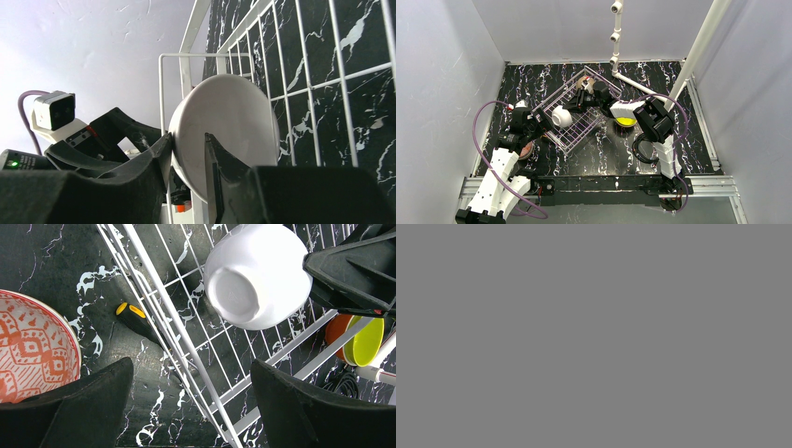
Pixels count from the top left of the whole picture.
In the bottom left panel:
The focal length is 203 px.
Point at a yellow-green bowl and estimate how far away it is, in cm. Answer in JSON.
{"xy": [367, 343], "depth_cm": 40.6}
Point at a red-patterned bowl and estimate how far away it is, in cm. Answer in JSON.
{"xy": [27, 350], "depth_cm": 19.2}
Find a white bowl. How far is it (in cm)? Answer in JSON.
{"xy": [254, 275], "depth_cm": 15.6}
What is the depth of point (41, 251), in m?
0.208
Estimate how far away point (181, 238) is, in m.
0.264
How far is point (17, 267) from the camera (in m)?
0.202
